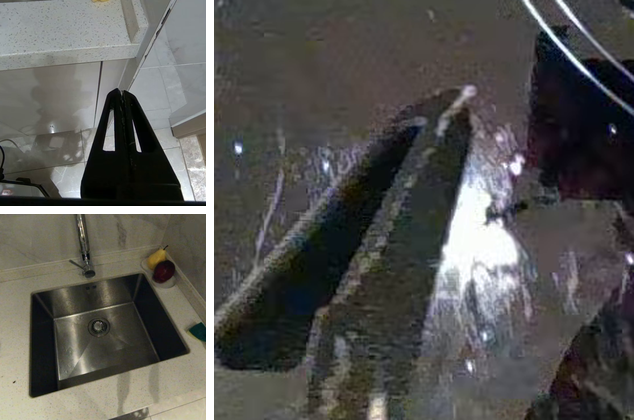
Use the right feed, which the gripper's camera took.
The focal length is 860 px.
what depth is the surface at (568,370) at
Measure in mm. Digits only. 202
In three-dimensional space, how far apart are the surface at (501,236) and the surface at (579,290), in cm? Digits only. 2.1
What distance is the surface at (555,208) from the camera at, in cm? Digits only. 19.1
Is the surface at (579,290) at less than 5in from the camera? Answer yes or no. No.
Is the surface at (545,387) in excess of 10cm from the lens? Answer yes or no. Yes.
